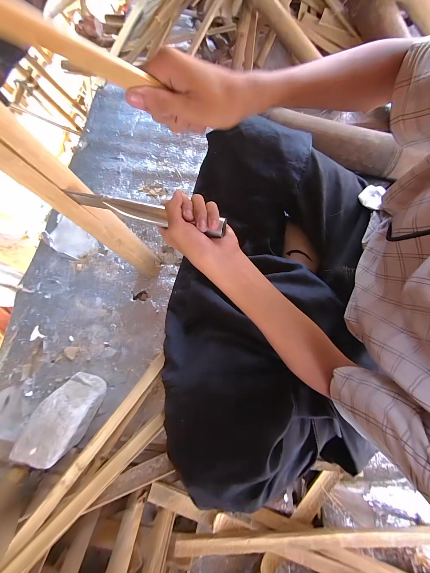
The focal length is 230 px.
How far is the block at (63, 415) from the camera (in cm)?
49.1
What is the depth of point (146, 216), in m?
0.316
